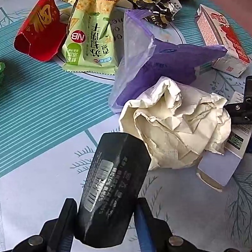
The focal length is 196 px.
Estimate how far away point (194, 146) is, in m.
0.143
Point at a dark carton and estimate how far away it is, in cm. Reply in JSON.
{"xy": [111, 191], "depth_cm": 10.5}
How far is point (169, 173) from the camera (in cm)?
18.0
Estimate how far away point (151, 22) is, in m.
0.238
